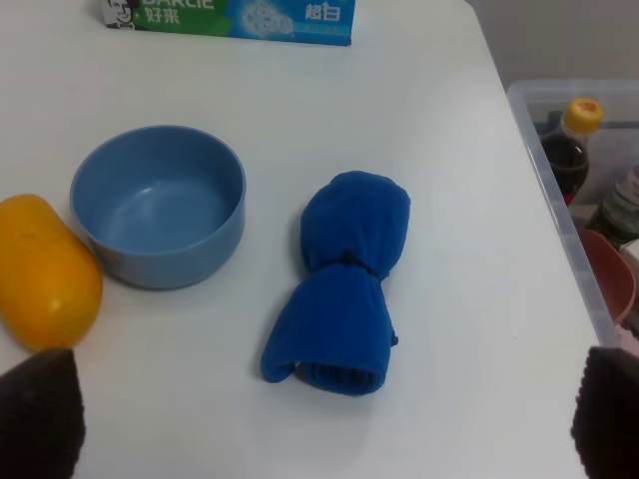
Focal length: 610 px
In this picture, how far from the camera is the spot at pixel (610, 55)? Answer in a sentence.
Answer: That's 31.1 inches.
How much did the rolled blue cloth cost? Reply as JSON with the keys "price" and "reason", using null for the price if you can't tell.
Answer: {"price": null, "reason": "The photo doesn't show what the cloth cost, so I can't tell."}
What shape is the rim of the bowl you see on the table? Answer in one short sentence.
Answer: The bowl's rim is round.
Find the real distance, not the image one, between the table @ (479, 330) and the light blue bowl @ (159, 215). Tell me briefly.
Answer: Roughly 9.7 inches.
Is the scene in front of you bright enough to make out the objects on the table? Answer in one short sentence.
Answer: Yes, the scene is lit well enough to see the objects on the table clearly.
